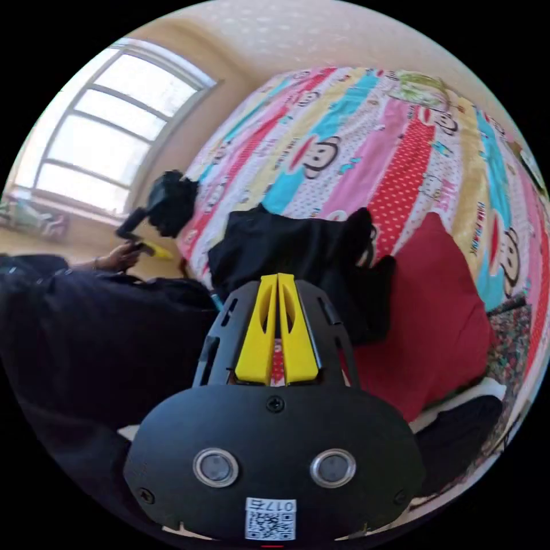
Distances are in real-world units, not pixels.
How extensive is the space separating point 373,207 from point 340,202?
8.2 centimetres

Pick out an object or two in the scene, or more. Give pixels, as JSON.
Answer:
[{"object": "pants", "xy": [286, 246]}, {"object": "bedspread", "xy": [356, 125]}, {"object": "red cloth", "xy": [436, 319]}, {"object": "window", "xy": [109, 143]}]

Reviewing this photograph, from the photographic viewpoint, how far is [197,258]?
603 millimetres

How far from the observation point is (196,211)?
0.69m

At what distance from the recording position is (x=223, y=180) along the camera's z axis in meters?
0.60

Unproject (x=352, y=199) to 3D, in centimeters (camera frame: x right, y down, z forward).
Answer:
(18.1, -19.0, 32.0)

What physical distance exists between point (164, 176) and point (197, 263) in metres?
0.53

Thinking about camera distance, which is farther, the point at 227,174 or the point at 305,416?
the point at 227,174

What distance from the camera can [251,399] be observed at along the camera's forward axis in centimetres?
4.5

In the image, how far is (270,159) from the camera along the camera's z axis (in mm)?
475

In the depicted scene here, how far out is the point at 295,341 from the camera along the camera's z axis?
2.85 inches

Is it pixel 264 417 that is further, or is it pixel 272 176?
pixel 272 176

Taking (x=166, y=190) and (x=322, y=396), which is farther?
(x=166, y=190)

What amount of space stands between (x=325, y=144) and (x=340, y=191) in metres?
0.20

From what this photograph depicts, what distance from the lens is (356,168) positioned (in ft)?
1.04

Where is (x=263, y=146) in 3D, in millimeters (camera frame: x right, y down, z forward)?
(-44, -534, 503)

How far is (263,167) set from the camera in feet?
1.59

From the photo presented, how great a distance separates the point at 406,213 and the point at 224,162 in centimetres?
77.9
